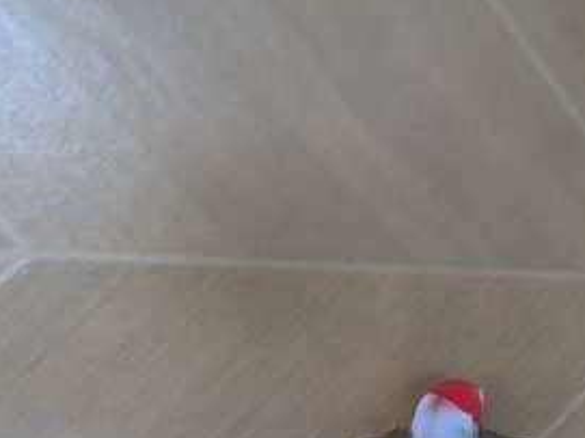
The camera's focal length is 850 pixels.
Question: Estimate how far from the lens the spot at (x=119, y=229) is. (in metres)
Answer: 0.230 metres.

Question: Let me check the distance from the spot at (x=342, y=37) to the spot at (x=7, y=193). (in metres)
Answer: 0.097 metres.

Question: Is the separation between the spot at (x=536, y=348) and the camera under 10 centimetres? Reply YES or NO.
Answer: NO.

